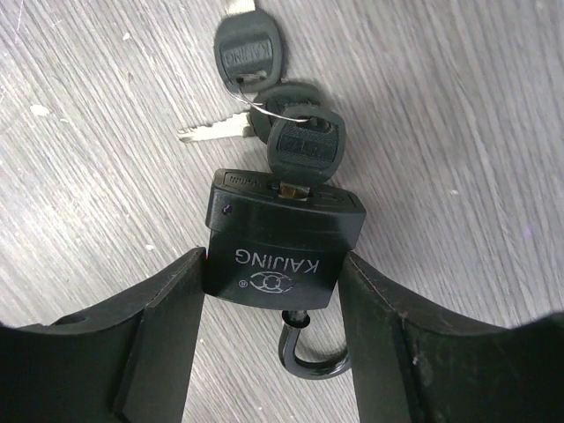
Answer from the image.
<question>What's the z-distance of the spot at pixel (485,86) from the camera? Answer in a sentence.</question>
<answer>The photo places the spot at pixel (485,86) at a depth of 4.8 in.</answer>
<question>Looking at this photo, would you say the spot at pixel (343,72) is nearer to the camera than the spot at pixel (23,109)? True or false?</question>
<answer>True.</answer>
<question>Estimate the real-world distance between the spot at pixel (485,86) and the spot at pixel (253,235). Answer in a sentence.</question>
<answer>Going straight from the spot at pixel (485,86) to the spot at pixel (253,235) covers 3.9 in.</answer>
<question>The spot at pixel (343,72) from the spot at pixel (493,133), distance? Answer in a sentence.</question>
<answer>The spot at pixel (343,72) and the spot at pixel (493,133) sit about 2.4 in from each other.</answer>
<question>Determine whether the spot at pixel (432,123) or the spot at pixel (130,401) is closer to the camera. Answer in a sentence.</question>
<answer>Comparing the spot at pixel (432,123) with the spot at pixel (130,401), the nearer to the camera is the spot at pixel (130,401).</answer>
<question>How far does the spot at pixel (253,235) lie from the point of view of this shot? Answer in a sentence.</question>
<answer>From the lens, the spot at pixel (253,235) is about 4.8 in away.</answer>
<question>Work out how far the spot at pixel (493,133) is from the camera's viewpoint. Answer in a sentence.</question>
<answer>In this image, the depth of the spot at pixel (493,133) is roughly 5.0 in.</answer>
